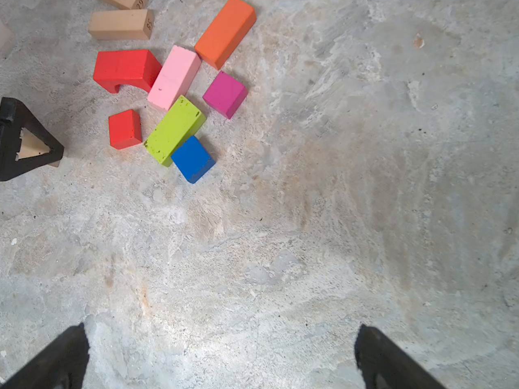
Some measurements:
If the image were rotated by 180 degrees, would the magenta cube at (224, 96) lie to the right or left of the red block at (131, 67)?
left
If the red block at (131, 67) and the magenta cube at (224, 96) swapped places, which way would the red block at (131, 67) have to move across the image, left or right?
right
